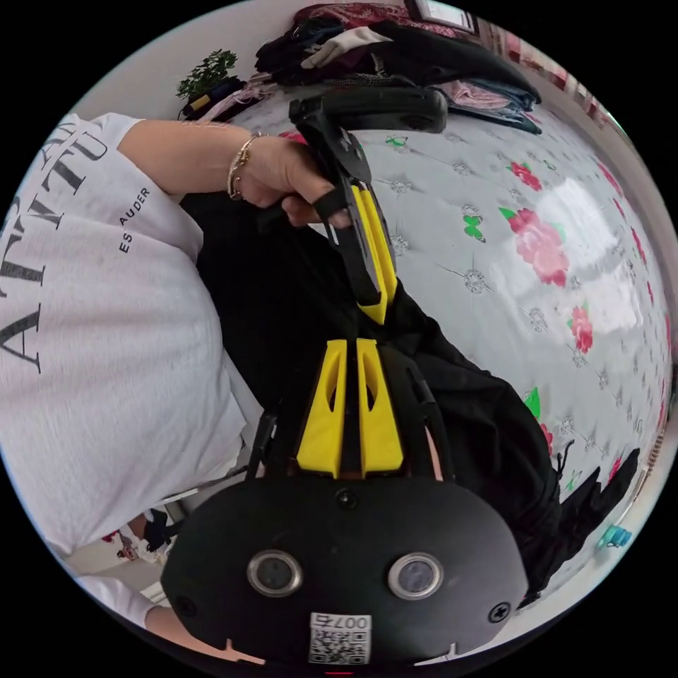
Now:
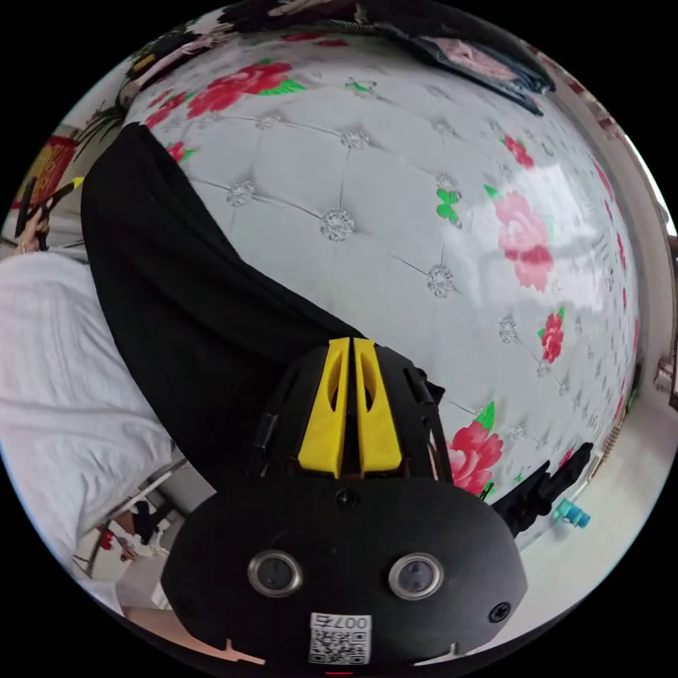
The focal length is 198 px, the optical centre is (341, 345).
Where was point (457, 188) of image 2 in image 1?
[478, 213]
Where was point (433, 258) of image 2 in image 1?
[466, 265]
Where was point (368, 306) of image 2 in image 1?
[422, 301]
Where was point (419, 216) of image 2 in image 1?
[453, 236]
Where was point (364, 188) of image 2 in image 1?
[412, 220]
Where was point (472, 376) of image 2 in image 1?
[513, 360]
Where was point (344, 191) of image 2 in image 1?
[398, 223]
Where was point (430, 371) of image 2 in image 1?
[475, 355]
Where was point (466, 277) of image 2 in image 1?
[494, 277]
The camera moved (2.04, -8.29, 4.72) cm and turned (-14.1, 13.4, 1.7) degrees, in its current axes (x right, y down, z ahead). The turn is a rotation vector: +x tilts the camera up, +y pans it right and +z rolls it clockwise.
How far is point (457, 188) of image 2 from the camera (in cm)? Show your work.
In image 1: (478, 213)
Lens distortion: too large to triangulate
Depth ≈ 17.0 cm
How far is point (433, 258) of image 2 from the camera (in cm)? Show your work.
In image 1: (466, 265)
Lens distortion: too large to triangulate
Depth ≈ 18.7 cm
